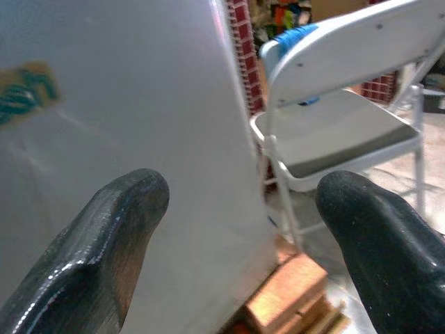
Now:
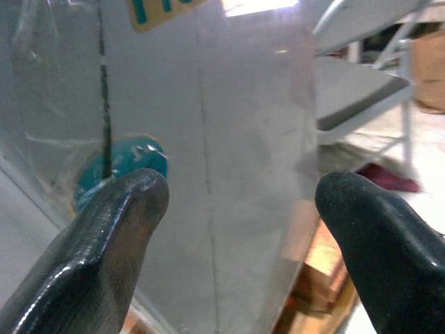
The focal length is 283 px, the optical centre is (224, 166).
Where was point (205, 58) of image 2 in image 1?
[36, 138]
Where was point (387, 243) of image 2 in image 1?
on the gripper
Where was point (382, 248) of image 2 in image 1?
on the gripper
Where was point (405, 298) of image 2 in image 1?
on the gripper
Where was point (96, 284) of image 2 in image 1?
on the gripper
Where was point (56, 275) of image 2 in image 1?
on the gripper
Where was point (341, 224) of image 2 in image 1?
on the gripper
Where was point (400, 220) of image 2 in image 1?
on the gripper
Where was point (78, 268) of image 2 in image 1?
on the gripper
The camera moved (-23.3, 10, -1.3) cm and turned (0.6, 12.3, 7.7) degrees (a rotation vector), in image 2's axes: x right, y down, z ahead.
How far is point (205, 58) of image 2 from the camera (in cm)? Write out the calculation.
Match in image 1: (36, 138)
Lens distortion: small
Corrected for the turn = (36, 138) rotated by (-0.6, -12.3, -7.7) degrees = (-70, 171)
Shift in x = -70 - 205 = -275 px
Pixels from centre = -70 - 224 = -294 px
Depth = (focal length × move right - pixels from centre × move ahead) / shift = (283 × (-23.3) - (-294) × (-1.3)) / (-275) = (-6593.9 - 382.2) / (-275) = -6976.1 / (-275) = 25.4 cm
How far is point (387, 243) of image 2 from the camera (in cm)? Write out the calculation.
Match in image 1: it moves with the camera, so can't triangulate
Depth ≈ 6.6 cm
